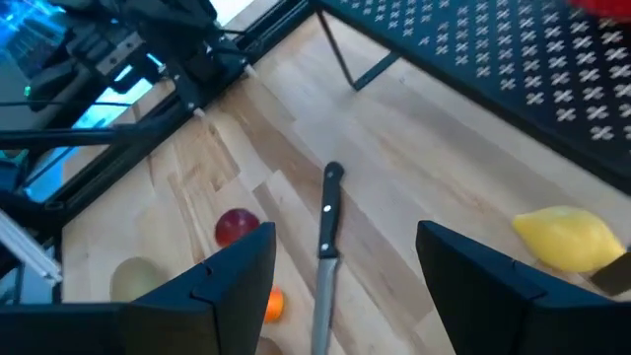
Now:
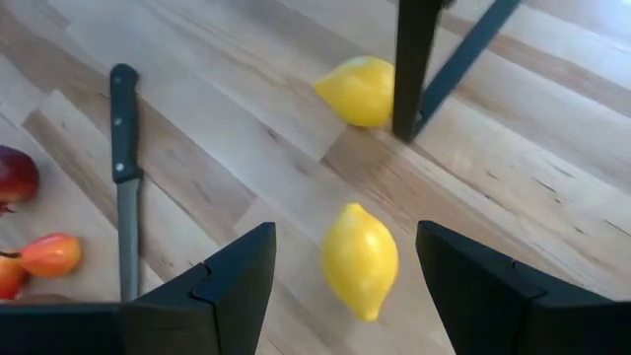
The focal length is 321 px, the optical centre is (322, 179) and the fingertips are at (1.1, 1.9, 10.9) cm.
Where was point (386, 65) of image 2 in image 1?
[598, 222]
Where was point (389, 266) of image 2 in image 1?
out of view
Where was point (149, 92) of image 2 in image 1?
[351, 187]
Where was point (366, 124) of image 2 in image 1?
[563, 267]
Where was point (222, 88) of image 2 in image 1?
[414, 197]
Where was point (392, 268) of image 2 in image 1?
out of view
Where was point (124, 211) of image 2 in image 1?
[322, 282]
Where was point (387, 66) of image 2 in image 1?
[599, 223]
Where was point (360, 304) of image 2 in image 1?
out of view
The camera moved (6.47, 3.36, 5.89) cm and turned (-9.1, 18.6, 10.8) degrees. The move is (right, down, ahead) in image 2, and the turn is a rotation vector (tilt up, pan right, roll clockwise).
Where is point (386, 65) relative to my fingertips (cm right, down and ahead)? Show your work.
Match in image 1: (598, 222)
Lens distortion: small
Corrected for the turn = (598, 222) rotated by (9.1, -18.6, -10.8) degrees = (451, 133)
Parallax in y = 133 − 65 = 68 px
Pixels from centre = 133 − 179 = -46 px
Depth = (focal length × move down − pixels from centre × move ahead) ÷ parallax = (321 × 3.36 − (-46) × 5.89) ÷ 68 = (1078.56 − (-270.94)) ÷ 68 = 1349.5 ÷ 68 = 19.8 cm
Right of the camera = (x − centre x) × depth ÷ focal length = (386 − 322) × 19.8 ÷ 321 = 3.9 cm
Down from the camera = (y − centre y) × depth ÷ focal length = (65 − 179) × 19.8 ÷ 321 = -7.0 cm
From the fingertips = (right, down, depth) − fingertips = (3.9, -7.0, 19.8) − (1.1, 1.9, 10.9) = (2.8, -8.9, 8.9) cm
Between the fingers? no
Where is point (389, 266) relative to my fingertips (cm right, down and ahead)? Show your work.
Match in image 1: out of view, so can't triangulate
Depth by eye ≈ 17.2 cm
Right of the camera = (x − centre x) × depth ÷ focal length = (389 − 322) × 17.2 ÷ 321 = 3.6 cm
Down from the camera = (y − centre y) × depth ÷ focal length = (266 − 179) × 17.2 ÷ 321 = 4.7 cm
From the fingertips = (right, down, depth) − fingertips = (3.6, 4.7, 17.2) − (1.1, 1.9, 10.9) = (2.5, 2.8, 6.3) cm
Between the fingers? no
